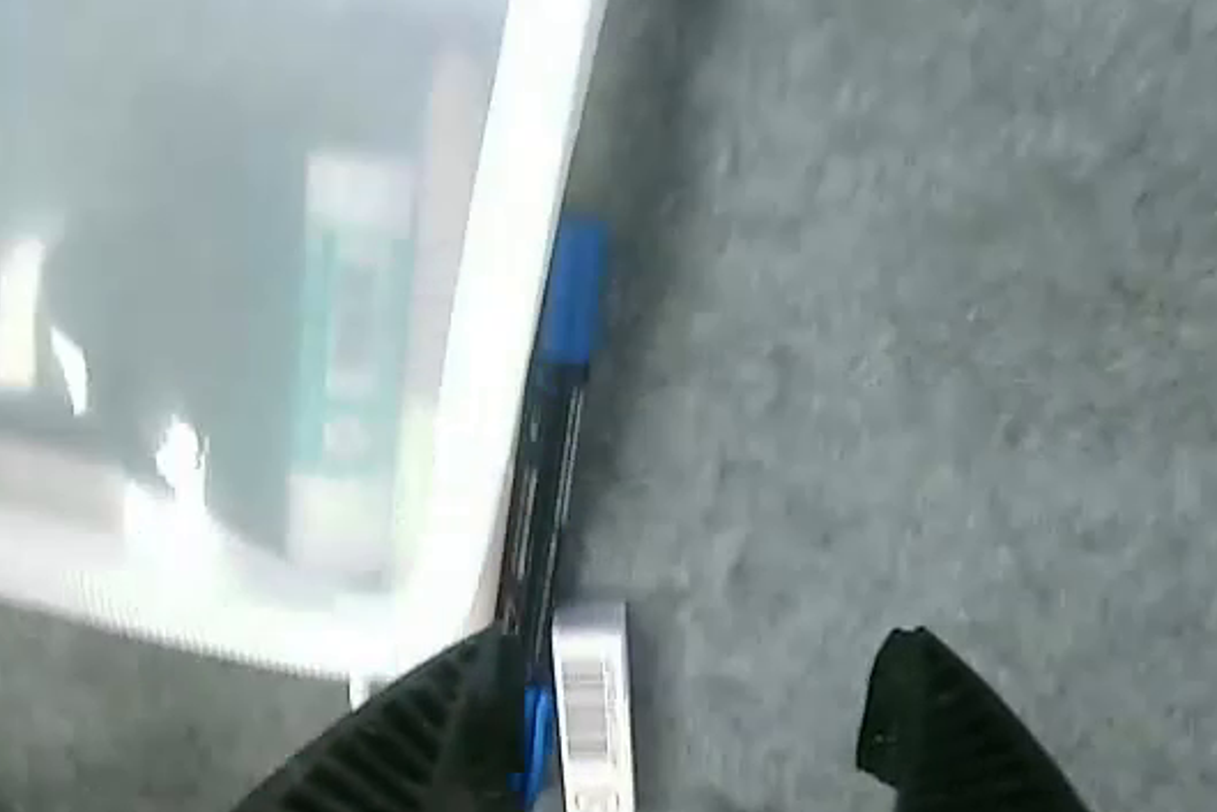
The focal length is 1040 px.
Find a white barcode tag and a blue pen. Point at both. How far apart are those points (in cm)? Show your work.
White barcode tag: at (596, 728), depth ≈ 22.7 cm
Blue pen: at (569, 327), depth ≈ 19.4 cm
Difference in the image plane ≈ 8.1 cm
Depth difference = 22.7 - 19.4 = 3.3 cm
Straight-line distance = sqrt(difference in the image plane^2 + depth difference^2) = sqrt(8.1^2 + 3.3^2) = 8.7 cm
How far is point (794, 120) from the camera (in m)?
0.181
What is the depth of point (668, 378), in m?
0.200
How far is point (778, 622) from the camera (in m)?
0.220
